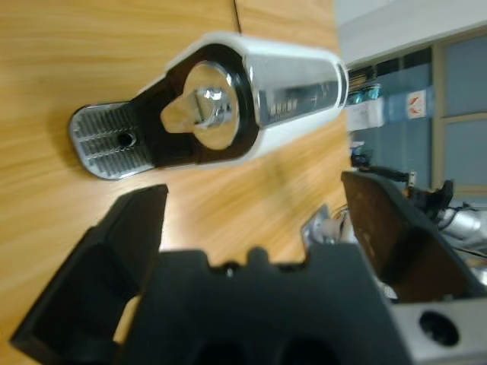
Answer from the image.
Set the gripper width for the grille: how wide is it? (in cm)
7.1

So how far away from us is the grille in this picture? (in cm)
25.6

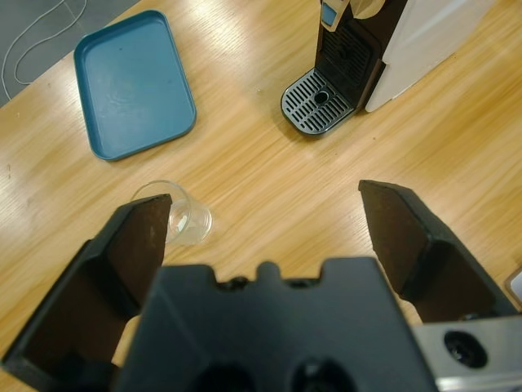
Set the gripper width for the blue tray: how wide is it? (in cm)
17.0

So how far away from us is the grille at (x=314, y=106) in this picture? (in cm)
32.8

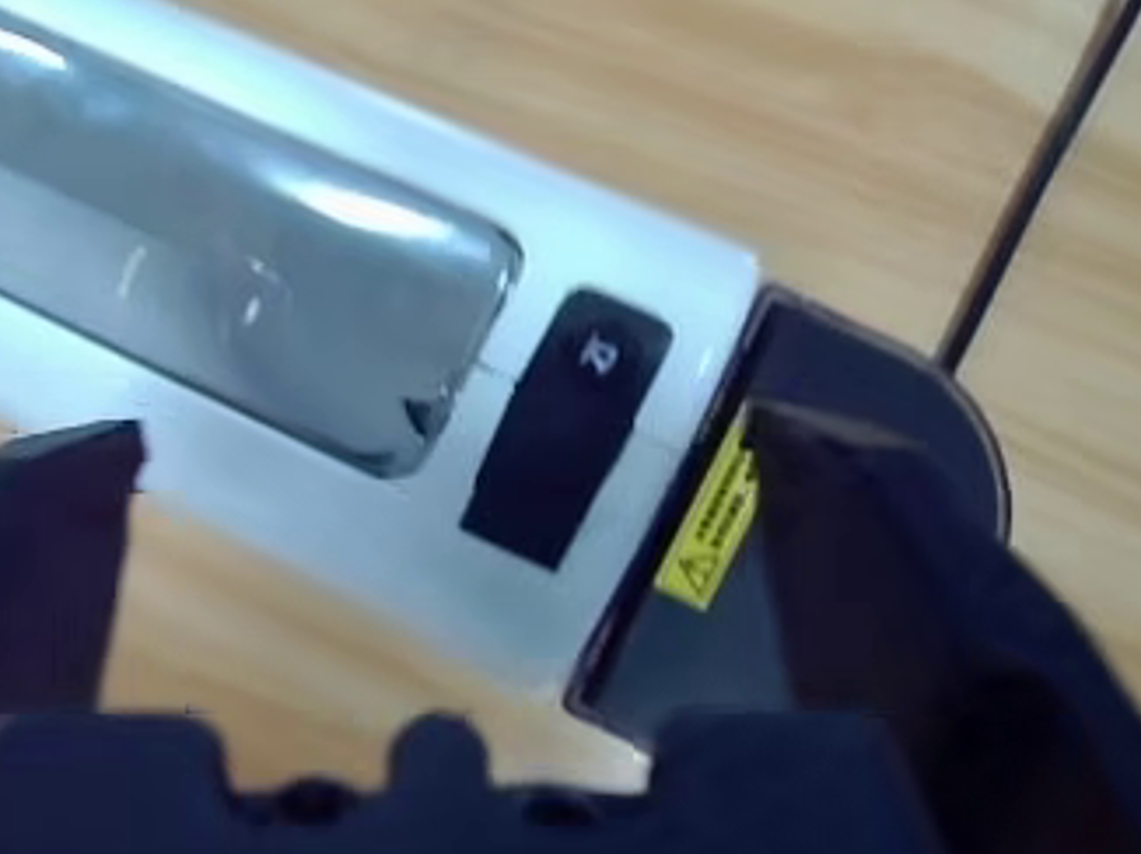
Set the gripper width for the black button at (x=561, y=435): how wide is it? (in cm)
2.0

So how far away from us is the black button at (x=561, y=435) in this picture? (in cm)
17.9

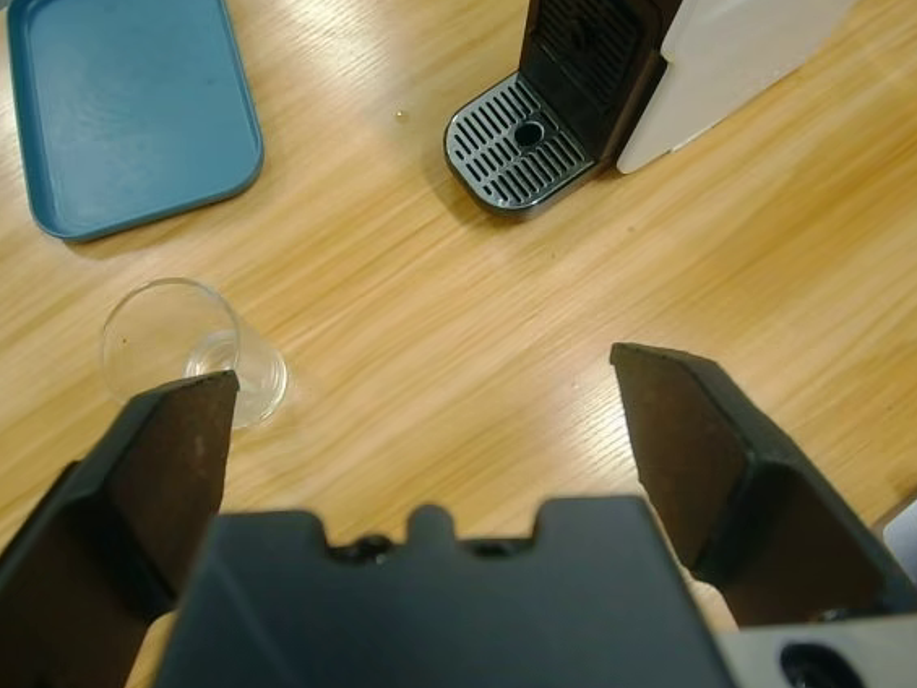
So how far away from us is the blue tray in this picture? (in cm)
35.0

